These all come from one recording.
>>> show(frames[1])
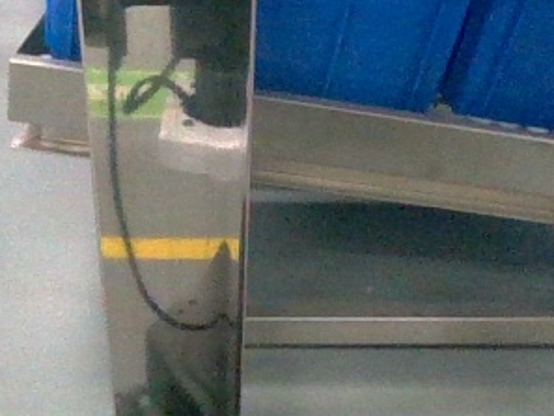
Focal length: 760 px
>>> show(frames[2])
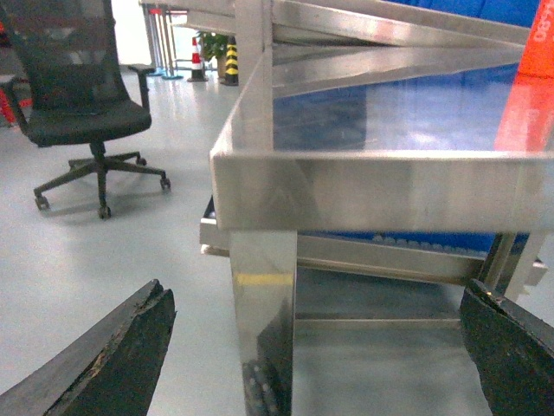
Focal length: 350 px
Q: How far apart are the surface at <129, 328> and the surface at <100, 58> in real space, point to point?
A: Roughly 204.0 cm
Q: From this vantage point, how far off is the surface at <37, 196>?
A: Roughly 166.7 cm
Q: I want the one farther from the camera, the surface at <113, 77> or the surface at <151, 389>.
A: The surface at <113, 77>
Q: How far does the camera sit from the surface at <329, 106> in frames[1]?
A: Roughly 82.8 cm
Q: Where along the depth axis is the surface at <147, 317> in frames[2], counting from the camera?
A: Roughly 8.2 cm
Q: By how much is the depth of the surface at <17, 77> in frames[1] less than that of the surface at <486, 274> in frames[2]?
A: 14.1 cm
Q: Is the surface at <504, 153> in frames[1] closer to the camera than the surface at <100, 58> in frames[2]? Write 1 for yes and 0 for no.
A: 1
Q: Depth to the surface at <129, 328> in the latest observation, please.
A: Roughly 7.5 cm
